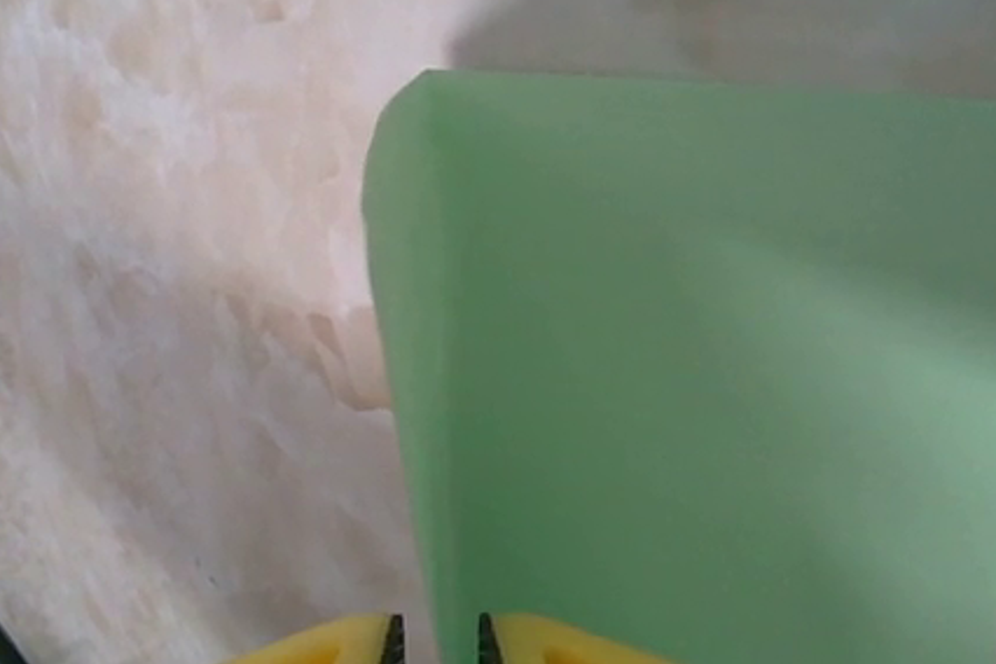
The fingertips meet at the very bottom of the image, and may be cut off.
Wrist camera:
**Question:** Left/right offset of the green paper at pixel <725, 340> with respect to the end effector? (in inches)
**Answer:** right by 1.6 inches

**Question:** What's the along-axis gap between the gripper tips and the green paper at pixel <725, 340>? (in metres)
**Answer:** 0.048 metres

